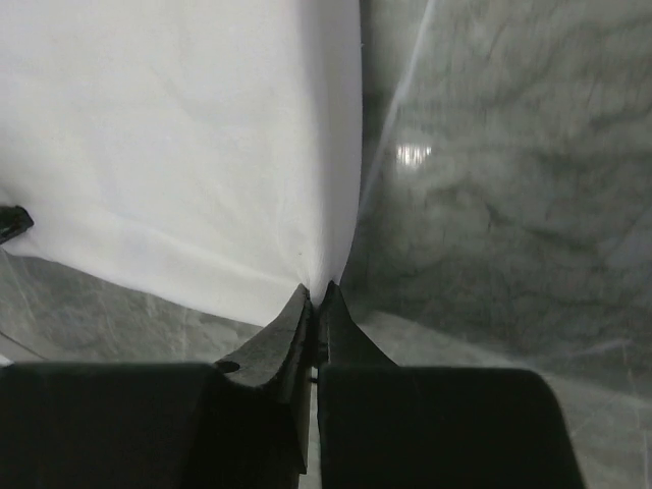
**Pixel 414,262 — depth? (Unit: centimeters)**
Along the camera's viewing axis, pixel 414,262 is 13.1 cm out.

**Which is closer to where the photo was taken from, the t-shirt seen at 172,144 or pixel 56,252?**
Looking at the t-shirt seen at 172,144 and pixel 56,252, what sits nearer the lens is the t-shirt seen at 172,144.

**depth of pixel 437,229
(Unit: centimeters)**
The camera sees pixel 437,229 at a depth of 12.1 cm.

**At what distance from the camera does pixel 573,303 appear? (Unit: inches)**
Pixel 573,303 appears at a camera distance of 4.4 in.

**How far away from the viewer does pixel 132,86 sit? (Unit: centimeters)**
Relative to the camera, pixel 132,86 sits at a depth of 15.1 cm.

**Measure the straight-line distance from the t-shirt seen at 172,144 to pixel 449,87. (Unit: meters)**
From the t-shirt seen at 172,144 to pixel 449,87 it is 0.107 m.

